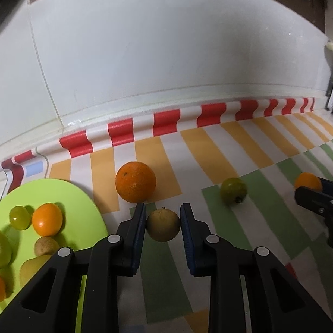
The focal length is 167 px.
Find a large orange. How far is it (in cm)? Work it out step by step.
Pixel: (135, 181)
Opposite edges: (115, 182), (156, 182)
Size in pixels = 156 - 115 = 41 px
Physical size ≈ 4.0 cm
Depth = focal length · physical size / size in pixels = 167 · 4.0 / 41 = 16.3 cm
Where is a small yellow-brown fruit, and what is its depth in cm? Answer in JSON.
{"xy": [163, 225], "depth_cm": 10.8}
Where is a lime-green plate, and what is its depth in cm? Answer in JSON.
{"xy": [78, 198], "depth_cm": 15.6}
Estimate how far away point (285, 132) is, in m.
0.240
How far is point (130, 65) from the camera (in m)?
0.187
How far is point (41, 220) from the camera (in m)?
0.124
